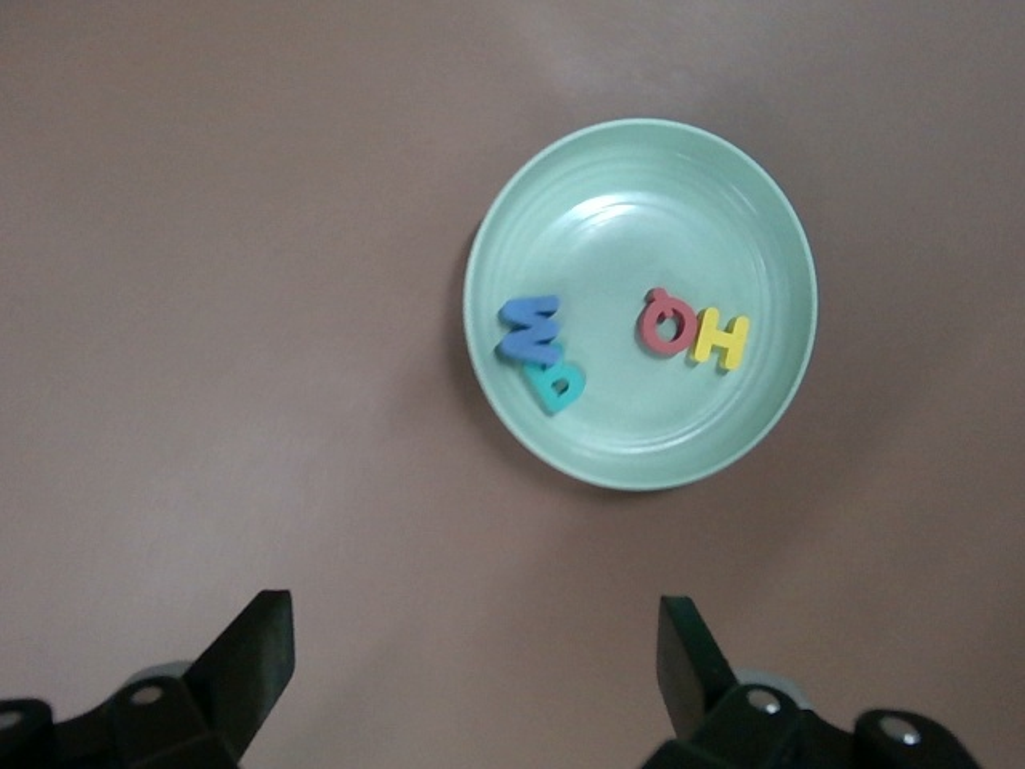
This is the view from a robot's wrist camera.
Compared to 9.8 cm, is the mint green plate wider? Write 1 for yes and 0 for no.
1
